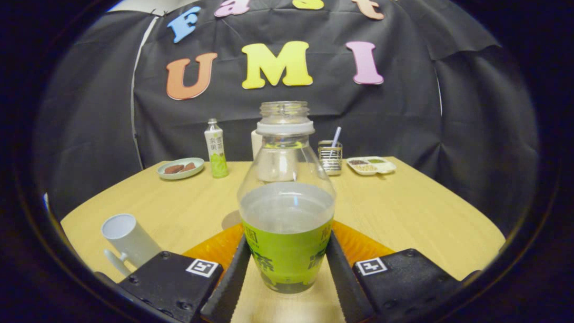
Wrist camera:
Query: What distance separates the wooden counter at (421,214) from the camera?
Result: 25.8 cm
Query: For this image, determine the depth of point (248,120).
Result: 72.8 cm
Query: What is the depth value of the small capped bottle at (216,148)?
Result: 50.5 cm
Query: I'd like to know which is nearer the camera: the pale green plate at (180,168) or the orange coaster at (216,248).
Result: the orange coaster
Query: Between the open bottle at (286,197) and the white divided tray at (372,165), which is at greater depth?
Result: the white divided tray
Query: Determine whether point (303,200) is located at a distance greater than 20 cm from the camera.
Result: no
